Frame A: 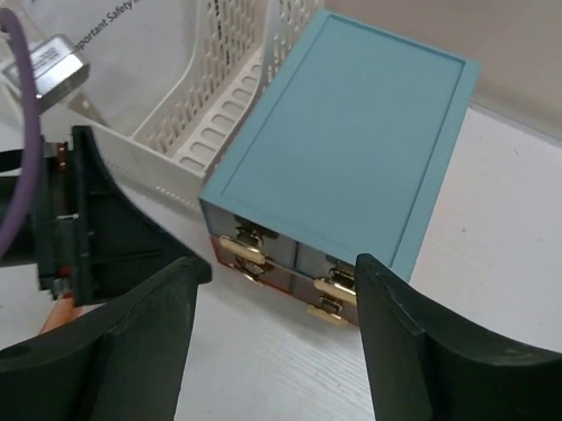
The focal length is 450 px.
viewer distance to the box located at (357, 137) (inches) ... 14
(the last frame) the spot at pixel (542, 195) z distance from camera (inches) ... 20
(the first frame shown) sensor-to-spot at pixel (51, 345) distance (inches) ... 3
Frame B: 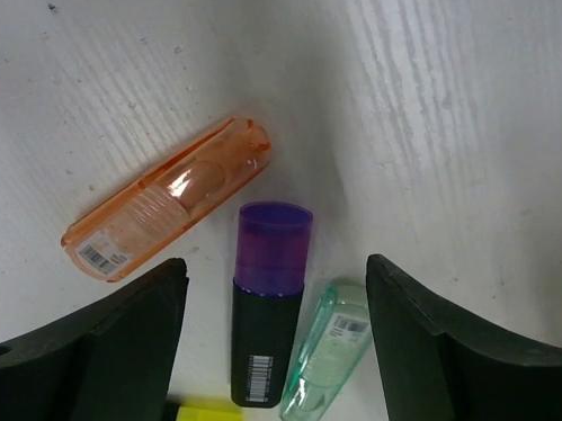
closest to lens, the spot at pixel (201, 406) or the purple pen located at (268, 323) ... purple pen located at (268, 323)
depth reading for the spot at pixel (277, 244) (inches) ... 6
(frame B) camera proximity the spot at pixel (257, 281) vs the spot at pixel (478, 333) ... spot at pixel (478, 333)
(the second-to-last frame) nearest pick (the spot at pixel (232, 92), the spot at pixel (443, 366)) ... spot at pixel (443, 366)
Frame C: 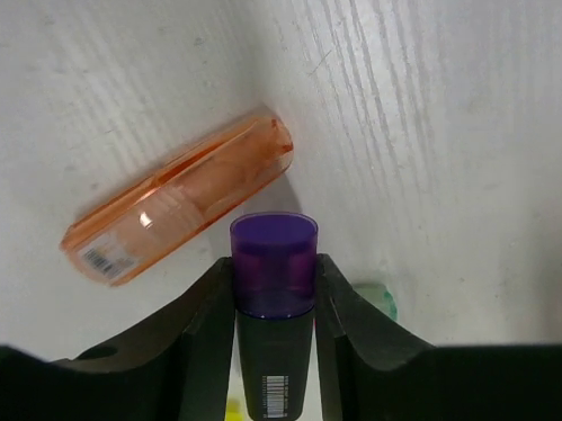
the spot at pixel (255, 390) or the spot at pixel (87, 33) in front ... spot at pixel (87, 33)
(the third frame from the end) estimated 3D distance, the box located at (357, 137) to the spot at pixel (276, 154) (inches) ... 3
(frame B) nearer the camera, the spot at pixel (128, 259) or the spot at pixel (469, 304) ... spot at pixel (128, 259)
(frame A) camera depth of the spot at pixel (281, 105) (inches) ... 15
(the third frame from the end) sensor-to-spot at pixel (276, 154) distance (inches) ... 14
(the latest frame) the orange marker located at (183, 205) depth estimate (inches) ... 6
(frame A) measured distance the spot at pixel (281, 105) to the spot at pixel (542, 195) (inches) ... 13
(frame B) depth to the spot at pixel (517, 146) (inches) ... 6
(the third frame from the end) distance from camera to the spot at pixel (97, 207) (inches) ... 10
